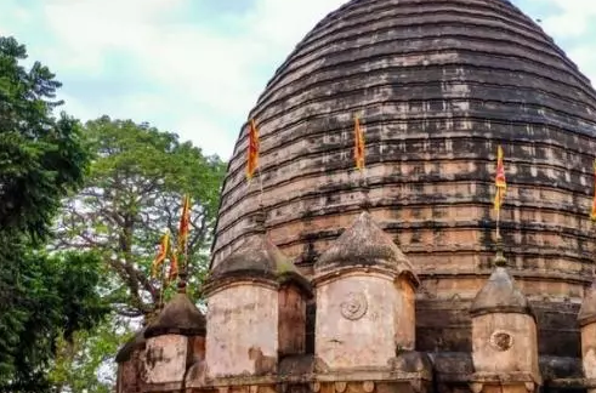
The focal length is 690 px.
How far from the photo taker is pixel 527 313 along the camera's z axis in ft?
28.3

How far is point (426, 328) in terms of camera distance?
10.2m

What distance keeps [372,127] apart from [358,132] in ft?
5.75

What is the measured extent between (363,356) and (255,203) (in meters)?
5.67

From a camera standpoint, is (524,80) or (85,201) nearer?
(524,80)

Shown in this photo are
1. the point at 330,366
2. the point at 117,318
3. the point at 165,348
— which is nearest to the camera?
the point at 330,366

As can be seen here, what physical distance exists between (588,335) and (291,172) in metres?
6.19

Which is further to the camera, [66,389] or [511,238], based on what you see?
[66,389]

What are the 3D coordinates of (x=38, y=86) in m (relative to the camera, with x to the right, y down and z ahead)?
(-5.36, -2.26, 14.94)

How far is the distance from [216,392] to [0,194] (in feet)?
21.5

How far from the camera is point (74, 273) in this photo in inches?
624

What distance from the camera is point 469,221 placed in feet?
36.9

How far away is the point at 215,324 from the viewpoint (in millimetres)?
9603

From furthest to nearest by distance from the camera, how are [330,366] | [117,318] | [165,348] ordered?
1. [117,318]
2. [165,348]
3. [330,366]

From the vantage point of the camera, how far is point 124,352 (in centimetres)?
1289

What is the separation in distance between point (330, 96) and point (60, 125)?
17.7 ft

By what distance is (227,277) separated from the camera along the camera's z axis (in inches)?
383

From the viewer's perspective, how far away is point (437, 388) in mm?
8574

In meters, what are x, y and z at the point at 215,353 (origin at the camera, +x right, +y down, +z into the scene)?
(-1.14, 2.17, 9.47)

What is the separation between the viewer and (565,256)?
1123 cm

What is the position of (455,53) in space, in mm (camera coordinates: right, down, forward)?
(3075, -2772, 13342)

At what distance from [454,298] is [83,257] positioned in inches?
367
